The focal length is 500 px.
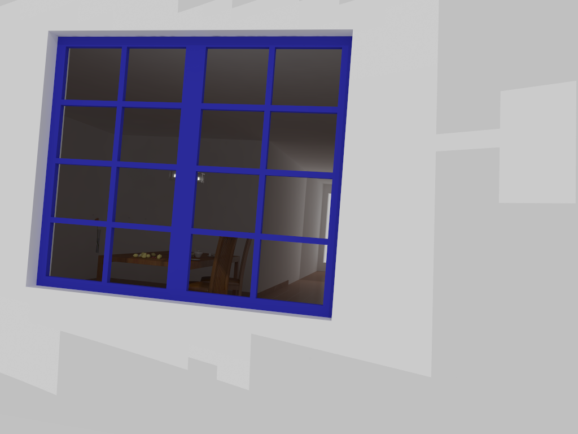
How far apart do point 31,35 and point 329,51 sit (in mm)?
2019

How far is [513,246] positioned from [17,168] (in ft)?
8.62

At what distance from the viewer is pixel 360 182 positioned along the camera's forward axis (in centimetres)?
243

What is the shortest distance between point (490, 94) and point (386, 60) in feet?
1.66

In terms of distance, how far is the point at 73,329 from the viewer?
8.85 feet

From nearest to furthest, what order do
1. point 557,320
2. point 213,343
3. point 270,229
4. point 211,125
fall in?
1. point 557,320
2. point 213,343
3. point 211,125
4. point 270,229

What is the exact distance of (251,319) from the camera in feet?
8.23

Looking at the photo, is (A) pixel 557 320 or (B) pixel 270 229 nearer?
(A) pixel 557 320

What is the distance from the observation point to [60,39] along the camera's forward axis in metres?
2.88

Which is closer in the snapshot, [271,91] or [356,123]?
[356,123]

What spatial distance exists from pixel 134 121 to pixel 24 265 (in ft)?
15.6

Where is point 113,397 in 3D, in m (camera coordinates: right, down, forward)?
(-0.92, 0.95, 2.64)

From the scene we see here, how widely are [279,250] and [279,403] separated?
6.70m

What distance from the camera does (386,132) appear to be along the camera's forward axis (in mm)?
2413

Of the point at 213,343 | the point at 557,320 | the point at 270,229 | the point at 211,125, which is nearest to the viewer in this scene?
the point at 557,320

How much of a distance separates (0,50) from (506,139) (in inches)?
109

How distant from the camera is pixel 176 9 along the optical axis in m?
2.65

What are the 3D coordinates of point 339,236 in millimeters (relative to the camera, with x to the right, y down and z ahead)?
(246, 95, 2439)

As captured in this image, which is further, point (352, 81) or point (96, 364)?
point (96, 364)

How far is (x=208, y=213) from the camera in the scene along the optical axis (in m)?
8.06

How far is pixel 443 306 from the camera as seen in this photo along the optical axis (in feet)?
7.65

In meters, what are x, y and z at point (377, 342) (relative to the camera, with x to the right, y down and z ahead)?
(0.42, 0.60, 2.38)

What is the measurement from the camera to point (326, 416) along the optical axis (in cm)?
242
